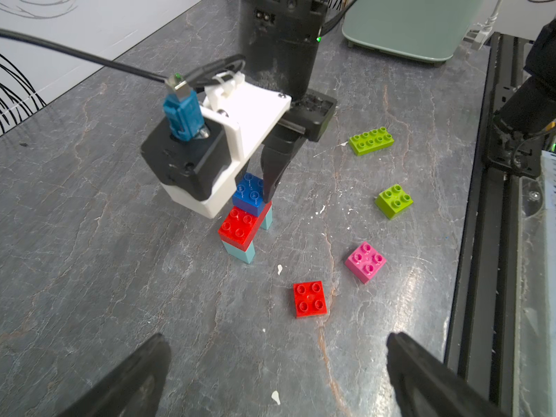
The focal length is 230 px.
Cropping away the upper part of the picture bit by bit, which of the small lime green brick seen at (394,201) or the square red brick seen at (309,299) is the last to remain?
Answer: the square red brick
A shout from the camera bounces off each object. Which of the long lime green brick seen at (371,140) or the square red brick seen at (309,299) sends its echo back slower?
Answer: the long lime green brick
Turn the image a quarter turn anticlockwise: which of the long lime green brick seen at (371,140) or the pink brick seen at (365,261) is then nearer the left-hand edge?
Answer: the long lime green brick
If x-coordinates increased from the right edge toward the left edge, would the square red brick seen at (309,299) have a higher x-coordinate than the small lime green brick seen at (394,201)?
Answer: yes
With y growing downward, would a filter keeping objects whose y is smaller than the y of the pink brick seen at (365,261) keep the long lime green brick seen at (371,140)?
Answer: yes
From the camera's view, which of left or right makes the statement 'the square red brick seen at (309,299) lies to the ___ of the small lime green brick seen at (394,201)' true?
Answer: left
